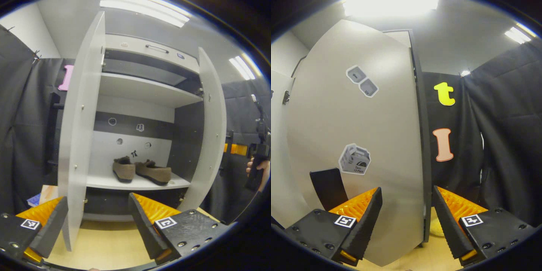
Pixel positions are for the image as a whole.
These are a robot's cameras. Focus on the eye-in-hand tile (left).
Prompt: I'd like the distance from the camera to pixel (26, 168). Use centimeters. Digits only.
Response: 67.9

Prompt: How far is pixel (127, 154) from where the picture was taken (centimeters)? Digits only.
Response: 72.2

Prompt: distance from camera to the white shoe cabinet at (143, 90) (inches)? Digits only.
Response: 21.6

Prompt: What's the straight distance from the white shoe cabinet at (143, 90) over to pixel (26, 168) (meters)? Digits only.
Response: 1.137

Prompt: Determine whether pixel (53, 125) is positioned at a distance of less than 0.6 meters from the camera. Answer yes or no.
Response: No

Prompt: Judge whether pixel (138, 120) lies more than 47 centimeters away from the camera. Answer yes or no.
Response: Yes

